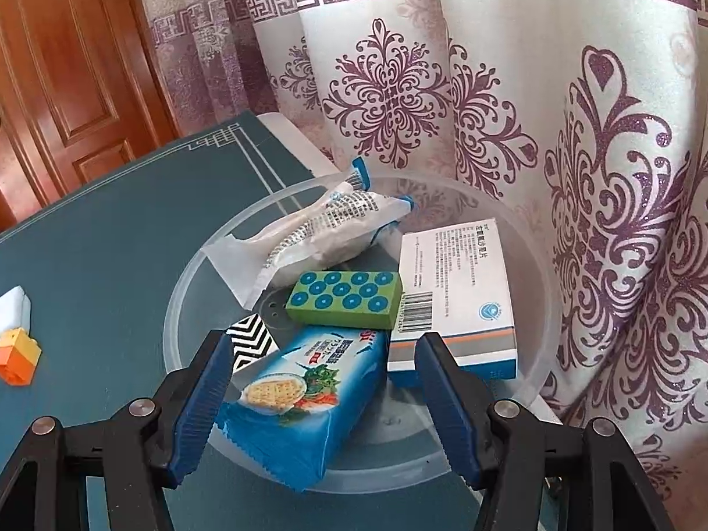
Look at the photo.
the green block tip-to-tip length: 2.4 in
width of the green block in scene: 1.3 in
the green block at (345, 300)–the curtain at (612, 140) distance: 5.7 in
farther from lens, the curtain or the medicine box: the medicine box
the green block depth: 7.3 in
